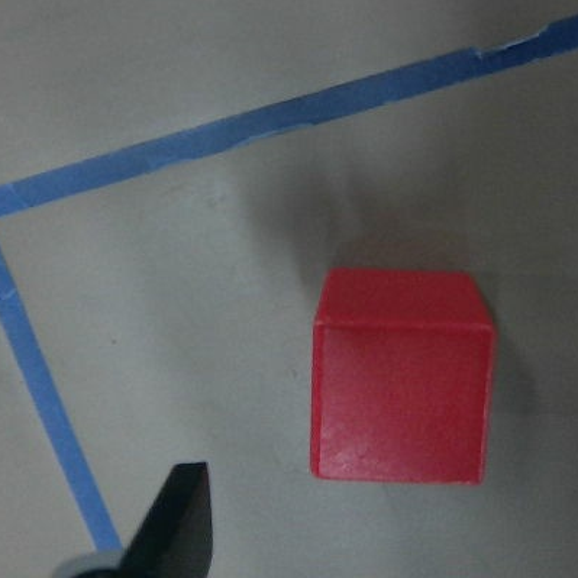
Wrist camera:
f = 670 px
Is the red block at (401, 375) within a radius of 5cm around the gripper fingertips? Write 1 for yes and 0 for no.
1
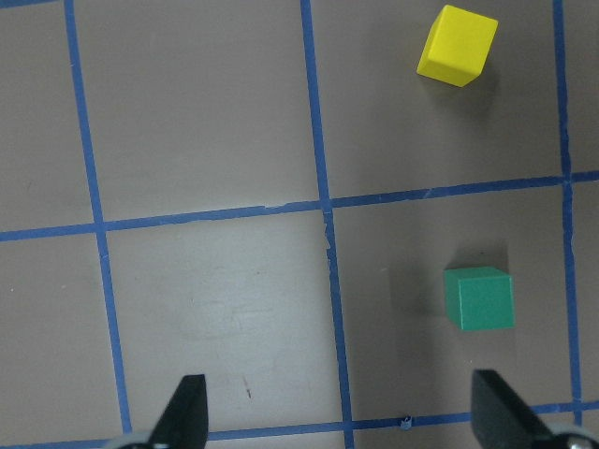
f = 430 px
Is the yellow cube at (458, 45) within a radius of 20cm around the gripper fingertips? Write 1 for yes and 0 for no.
0
